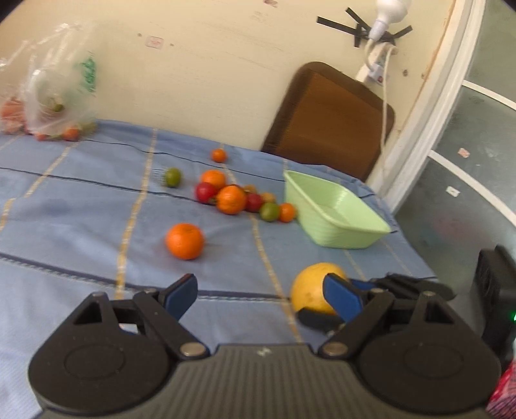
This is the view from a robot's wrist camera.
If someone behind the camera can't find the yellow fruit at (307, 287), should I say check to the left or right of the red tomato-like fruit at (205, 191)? right
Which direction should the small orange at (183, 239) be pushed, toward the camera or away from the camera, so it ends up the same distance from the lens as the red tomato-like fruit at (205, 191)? away from the camera
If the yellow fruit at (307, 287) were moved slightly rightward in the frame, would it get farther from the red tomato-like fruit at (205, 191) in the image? yes
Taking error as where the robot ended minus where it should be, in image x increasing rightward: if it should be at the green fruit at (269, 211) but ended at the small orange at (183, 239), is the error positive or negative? negative
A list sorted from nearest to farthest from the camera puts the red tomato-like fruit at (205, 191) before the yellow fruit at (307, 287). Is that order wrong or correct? wrong
